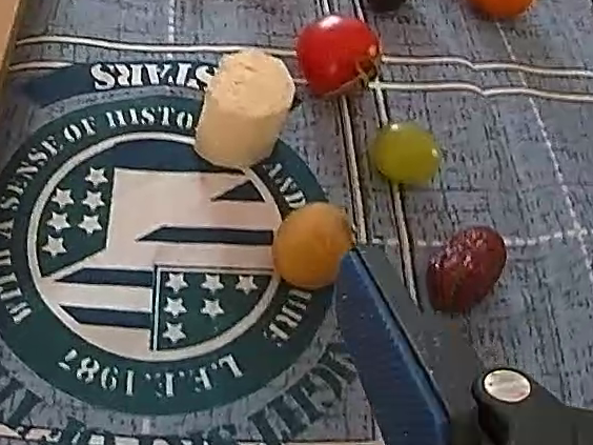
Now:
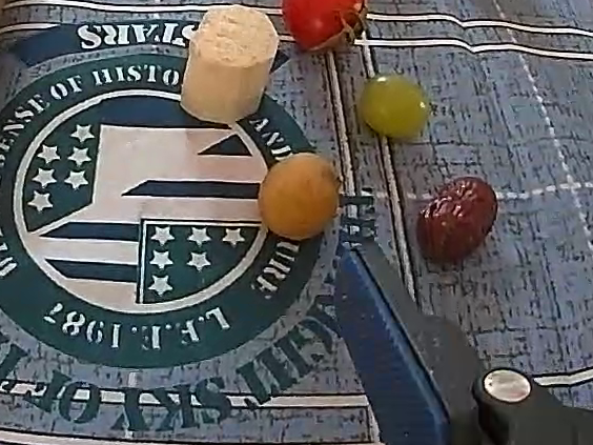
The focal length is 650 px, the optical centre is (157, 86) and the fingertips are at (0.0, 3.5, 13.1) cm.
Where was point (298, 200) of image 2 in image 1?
[312, 249]
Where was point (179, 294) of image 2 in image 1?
[192, 341]
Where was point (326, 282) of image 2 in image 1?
[337, 330]
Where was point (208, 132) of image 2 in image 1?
[222, 177]
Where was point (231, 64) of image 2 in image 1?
[248, 113]
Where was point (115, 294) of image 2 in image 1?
[129, 340]
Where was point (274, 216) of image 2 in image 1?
[287, 264]
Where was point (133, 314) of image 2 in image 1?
[146, 361]
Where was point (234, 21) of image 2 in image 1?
[251, 68]
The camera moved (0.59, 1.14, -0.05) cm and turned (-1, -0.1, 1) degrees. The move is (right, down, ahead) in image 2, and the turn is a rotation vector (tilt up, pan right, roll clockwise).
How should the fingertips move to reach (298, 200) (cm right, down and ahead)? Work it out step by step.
Same point in image 1: (312, 249)
Lens distortion: too large to triangulate
Depth by eye ≈ 18.7 cm
Right of the camera ≈ 4.2 cm
Down from the camera ≈ 3.4 cm
From the fingertips = (right, down, depth) - fingertips = (4.2, 3.4, 18.7) - (0.0, 3.5, 13.1) = (4.2, -0.1, 5.6) cm
Between the fingers? no
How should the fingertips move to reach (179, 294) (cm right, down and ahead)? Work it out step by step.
Same point in image 1: (192, 341)
Lens distortion: too large to triangulate
Depth by eye ≈ 18.7 cm
Right of the camera ≈ 0.7 cm
Down from the camera ≈ 6.2 cm
From the fingertips = (right, down, depth) - fingertips = (0.7, 6.2, 18.7) - (0.0, 3.5, 13.1) = (0.7, 2.7, 5.6) cm
Between the fingers? no
